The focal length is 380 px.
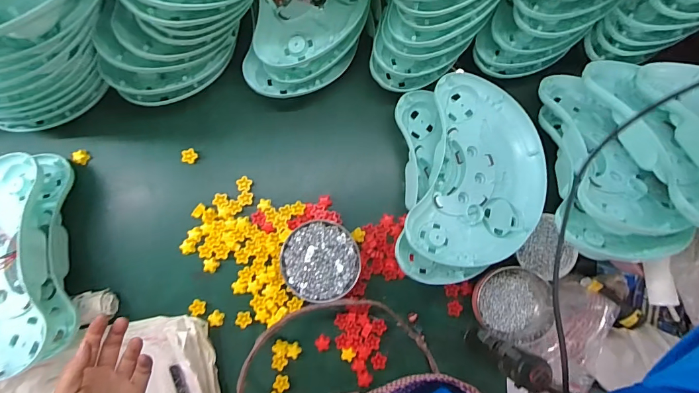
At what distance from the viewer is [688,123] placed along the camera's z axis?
1.884 feet

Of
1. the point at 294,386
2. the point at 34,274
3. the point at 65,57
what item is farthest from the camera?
the point at 294,386

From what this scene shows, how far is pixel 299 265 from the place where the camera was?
2.086 feet

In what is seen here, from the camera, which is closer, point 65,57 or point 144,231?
point 65,57

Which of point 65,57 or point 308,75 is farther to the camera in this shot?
point 308,75

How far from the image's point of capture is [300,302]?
2.191ft

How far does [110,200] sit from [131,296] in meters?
0.18

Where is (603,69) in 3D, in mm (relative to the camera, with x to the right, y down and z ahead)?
(434, -217, 645)

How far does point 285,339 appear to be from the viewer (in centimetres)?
66.0

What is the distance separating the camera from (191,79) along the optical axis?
635mm

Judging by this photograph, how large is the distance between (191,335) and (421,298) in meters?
0.40

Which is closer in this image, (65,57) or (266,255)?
(65,57)

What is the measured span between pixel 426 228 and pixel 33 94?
622 mm

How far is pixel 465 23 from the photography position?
567 mm

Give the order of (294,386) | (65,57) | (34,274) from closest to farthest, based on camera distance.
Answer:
1. (65,57)
2. (34,274)
3. (294,386)

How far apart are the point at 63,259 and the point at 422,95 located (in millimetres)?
673

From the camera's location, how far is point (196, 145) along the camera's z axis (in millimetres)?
702

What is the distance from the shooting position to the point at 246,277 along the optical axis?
2.177 ft

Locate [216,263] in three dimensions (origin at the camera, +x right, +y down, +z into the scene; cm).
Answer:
(-23.5, 11.9, 66.5)

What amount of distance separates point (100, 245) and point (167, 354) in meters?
0.22

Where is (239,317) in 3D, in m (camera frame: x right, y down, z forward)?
(-0.189, 0.209, 0.651)

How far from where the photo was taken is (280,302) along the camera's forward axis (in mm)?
663

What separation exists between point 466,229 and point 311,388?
382 mm
